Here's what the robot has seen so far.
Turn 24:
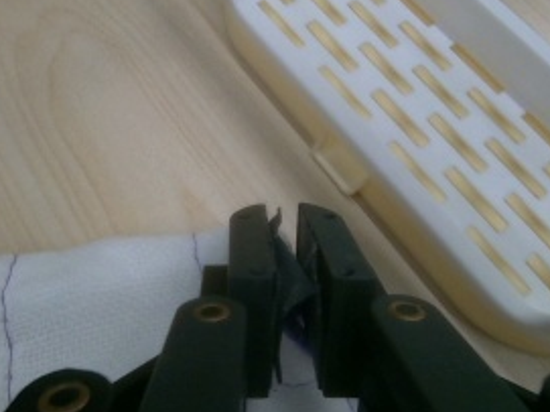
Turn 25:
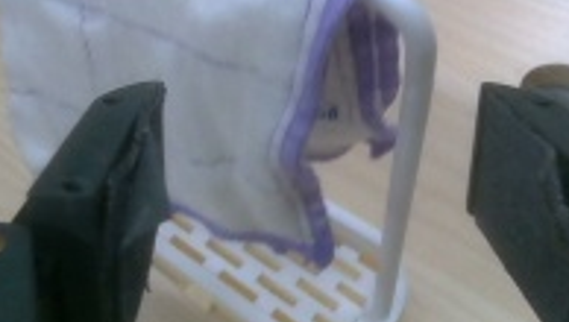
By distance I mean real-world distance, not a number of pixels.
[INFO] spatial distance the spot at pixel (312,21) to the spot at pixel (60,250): 0.100 meters.
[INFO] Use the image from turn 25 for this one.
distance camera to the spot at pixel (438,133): 0.357 meters.
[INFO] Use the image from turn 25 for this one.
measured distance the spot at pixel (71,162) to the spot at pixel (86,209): 0.010 meters.
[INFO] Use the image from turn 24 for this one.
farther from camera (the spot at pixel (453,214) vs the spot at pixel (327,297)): The spot at pixel (453,214).
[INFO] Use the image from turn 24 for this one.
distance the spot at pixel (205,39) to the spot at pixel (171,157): 0.047 meters.
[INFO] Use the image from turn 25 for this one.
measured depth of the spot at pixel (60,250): 0.067 meters.
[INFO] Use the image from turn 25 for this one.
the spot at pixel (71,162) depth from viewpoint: 0.074 meters.
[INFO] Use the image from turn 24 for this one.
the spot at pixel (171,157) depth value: 0.132 meters.
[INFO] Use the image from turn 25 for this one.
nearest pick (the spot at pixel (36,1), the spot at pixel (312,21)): The spot at pixel (312,21).
